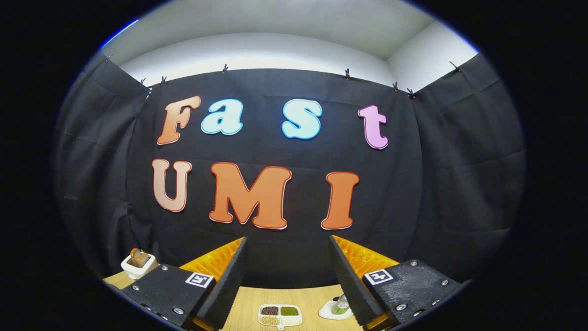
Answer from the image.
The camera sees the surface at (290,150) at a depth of 70 cm.
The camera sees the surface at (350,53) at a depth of 104 cm.
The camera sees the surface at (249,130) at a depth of 71 cm.
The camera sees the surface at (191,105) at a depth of 72 cm.
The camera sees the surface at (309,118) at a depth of 73 cm.
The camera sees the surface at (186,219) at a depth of 64 cm.
